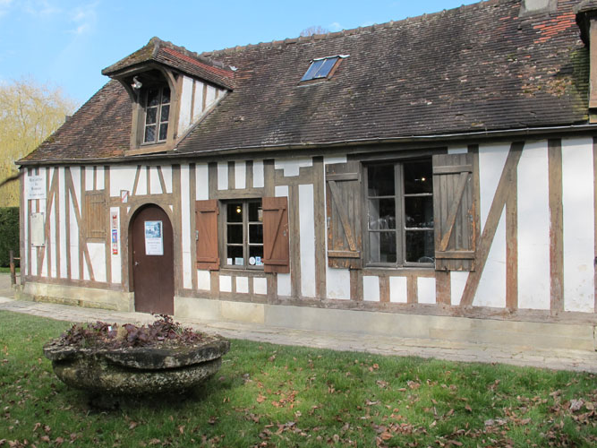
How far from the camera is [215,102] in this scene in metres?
10.0

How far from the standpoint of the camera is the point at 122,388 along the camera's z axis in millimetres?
3965

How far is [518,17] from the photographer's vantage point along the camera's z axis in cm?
862

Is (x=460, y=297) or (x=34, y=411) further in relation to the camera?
(x=460, y=297)

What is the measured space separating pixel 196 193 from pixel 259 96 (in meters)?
2.29

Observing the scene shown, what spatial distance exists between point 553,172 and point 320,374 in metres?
3.90

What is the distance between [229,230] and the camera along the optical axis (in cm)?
881

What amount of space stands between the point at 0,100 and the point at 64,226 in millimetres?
12736

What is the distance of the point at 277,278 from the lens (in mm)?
8207

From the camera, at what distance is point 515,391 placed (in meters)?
4.61

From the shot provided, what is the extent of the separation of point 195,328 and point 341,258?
103 inches

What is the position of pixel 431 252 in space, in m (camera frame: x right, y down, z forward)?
(1.89, 0.40, 7.25)

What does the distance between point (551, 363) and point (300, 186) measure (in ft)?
13.7

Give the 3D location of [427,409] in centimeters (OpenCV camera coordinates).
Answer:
(109, 156, 432)

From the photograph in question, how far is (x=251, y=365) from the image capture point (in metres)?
5.56

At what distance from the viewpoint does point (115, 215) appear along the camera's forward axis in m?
9.95

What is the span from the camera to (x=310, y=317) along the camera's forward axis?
312 inches

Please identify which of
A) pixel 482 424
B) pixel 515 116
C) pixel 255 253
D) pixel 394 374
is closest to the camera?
pixel 482 424

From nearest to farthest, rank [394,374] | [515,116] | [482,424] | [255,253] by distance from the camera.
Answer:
[482,424] < [394,374] < [515,116] < [255,253]

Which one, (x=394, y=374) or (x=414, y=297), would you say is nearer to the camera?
(x=394, y=374)

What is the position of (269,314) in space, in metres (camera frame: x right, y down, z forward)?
(-0.46, 1.46, 8.28)

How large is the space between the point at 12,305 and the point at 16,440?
774 centimetres

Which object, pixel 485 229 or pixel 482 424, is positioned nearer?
pixel 482 424
